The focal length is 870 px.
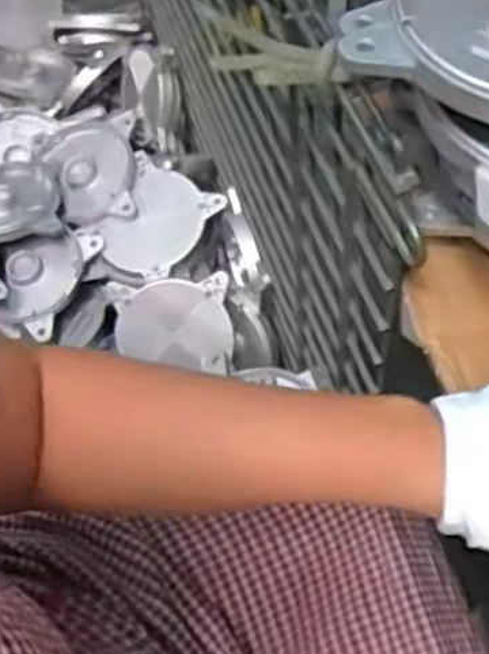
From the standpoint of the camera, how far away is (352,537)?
0.61 meters

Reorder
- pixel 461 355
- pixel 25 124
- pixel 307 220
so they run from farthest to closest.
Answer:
pixel 25 124 → pixel 307 220 → pixel 461 355

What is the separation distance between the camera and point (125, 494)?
1.384ft

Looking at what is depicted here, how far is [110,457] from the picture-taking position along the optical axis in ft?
1.36

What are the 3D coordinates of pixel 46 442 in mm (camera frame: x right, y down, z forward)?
(-92, 54, 408)

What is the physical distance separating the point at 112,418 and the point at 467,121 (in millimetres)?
221

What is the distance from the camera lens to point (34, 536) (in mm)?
573

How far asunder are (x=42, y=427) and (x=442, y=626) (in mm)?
345

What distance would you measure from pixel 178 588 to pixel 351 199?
273 mm

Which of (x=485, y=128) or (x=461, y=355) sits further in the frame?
(x=461, y=355)

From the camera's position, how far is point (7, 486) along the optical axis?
41.1 centimetres

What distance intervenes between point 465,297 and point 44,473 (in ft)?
0.88

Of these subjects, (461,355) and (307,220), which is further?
(307,220)

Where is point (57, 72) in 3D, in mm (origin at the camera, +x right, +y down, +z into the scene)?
(-279, -380, 1272)

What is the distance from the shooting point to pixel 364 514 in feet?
2.02

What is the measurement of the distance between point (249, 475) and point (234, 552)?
19.4cm

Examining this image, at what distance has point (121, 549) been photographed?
0.56 meters

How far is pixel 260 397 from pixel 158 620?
0.19 m

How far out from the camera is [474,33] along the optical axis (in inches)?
17.05

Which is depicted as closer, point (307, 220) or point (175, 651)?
point (175, 651)

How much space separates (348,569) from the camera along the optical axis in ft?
2.01

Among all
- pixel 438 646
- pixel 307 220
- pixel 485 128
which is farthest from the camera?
pixel 307 220

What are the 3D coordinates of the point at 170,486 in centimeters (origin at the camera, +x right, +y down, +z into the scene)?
(-3.6, 7.6, 42.1)
